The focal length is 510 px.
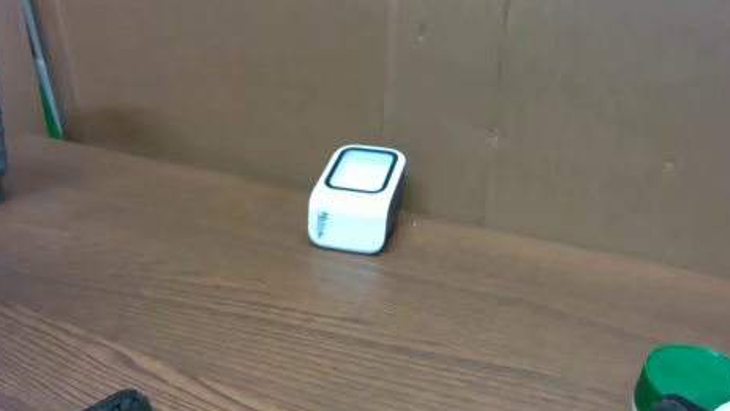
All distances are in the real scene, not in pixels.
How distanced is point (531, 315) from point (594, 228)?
7.42 inches

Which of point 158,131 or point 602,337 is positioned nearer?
point 602,337

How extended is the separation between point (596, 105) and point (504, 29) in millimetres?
131

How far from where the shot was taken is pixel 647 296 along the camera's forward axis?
1.611ft

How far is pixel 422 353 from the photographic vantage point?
0.409 m

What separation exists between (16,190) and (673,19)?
836 mm

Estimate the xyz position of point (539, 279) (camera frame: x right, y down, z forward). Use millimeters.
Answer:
(185, 78, 525)

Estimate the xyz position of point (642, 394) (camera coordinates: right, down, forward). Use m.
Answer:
(0.151, 0.103, 0.262)

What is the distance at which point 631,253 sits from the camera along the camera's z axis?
1.883 ft

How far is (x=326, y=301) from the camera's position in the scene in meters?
0.483

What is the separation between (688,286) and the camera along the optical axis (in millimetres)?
508

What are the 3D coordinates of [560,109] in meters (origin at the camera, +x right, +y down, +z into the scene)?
(0.221, -0.107, 0.566)

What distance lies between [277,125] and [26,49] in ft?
1.884

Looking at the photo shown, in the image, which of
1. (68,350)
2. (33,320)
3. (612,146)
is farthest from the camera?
(612,146)

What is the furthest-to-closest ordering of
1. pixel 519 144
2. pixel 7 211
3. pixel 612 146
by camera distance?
pixel 7 211, pixel 519 144, pixel 612 146

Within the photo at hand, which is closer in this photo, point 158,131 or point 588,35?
point 588,35

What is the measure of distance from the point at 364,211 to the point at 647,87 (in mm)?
323

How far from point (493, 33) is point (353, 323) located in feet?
1.172

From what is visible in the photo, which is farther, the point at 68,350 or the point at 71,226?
the point at 71,226

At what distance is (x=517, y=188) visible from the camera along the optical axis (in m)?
0.618

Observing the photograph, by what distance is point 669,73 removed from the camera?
0.502 metres

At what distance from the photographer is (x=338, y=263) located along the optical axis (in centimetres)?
55.1

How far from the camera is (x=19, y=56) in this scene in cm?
100.1
